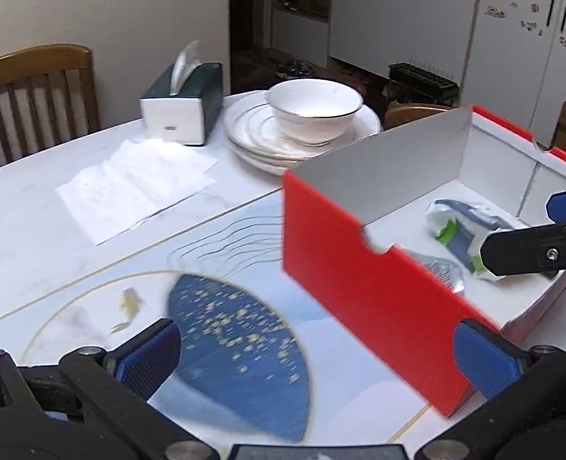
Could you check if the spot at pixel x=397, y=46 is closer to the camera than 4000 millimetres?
yes
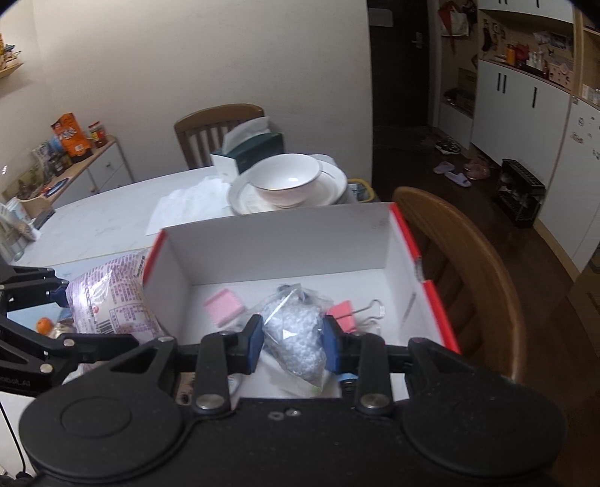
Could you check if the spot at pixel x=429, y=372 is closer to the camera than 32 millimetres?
no
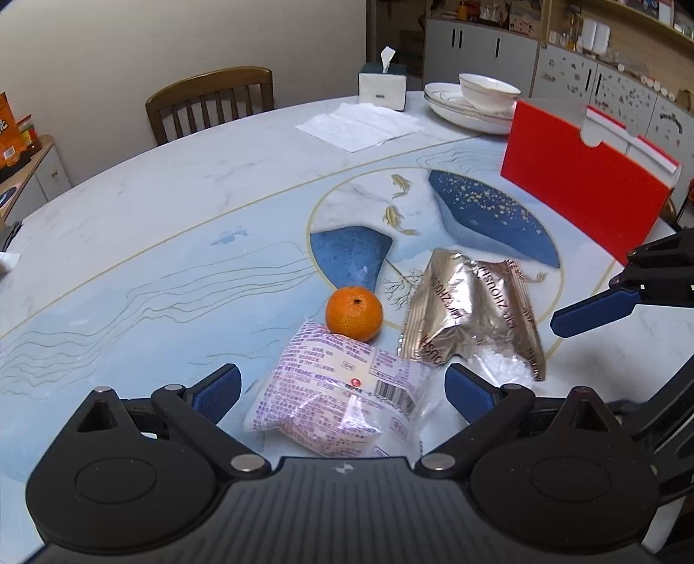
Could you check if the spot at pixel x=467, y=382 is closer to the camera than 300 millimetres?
yes
